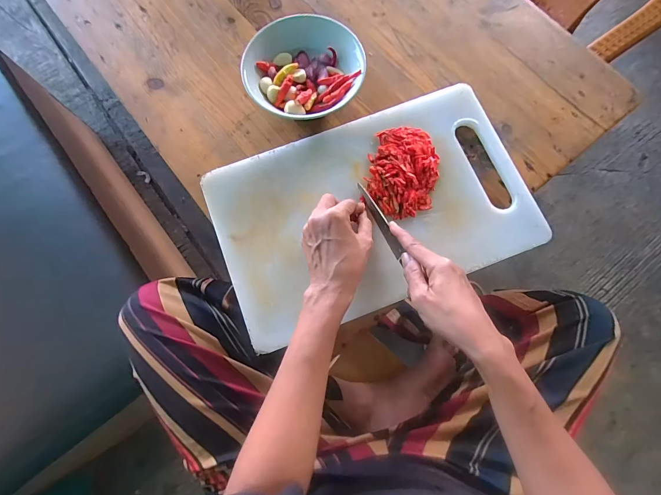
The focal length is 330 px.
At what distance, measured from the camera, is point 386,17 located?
50.9cm

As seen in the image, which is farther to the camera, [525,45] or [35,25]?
[35,25]

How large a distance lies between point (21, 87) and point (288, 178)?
0.68 metres

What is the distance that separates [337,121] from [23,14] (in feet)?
4.78

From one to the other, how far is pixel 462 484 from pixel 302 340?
255 millimetres

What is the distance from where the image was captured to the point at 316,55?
465mm

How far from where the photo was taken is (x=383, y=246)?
0.42 metres

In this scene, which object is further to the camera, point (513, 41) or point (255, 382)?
point (513, 41)

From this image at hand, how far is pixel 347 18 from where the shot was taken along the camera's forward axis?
0.51 metres

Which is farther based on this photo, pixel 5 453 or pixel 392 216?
pixel 5 453

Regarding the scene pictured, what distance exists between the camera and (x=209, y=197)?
429 millimetres

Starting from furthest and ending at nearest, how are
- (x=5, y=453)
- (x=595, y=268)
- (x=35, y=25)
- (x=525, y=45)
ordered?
(x=35, y=25) → (x=595, y=268) → (x=5, y=453) → (x=525, y=45)

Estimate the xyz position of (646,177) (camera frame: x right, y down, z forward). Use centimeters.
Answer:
(103.8, -23.1, 111.4)

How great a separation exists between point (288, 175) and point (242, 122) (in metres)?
0.11

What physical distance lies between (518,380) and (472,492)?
17.6cm

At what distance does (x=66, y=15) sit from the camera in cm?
50.7

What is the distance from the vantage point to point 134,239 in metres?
0.73

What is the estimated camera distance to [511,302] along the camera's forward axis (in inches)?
23.18

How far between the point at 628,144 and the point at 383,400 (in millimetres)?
1248

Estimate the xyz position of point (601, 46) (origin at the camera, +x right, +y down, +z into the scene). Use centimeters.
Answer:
(53.4, -39.6, 66.9)

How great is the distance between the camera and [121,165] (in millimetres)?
1095

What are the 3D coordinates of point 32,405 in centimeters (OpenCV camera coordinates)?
(-64.5, 34.2, 71.0)

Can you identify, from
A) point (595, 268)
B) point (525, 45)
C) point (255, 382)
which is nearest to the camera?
point (255, 382)
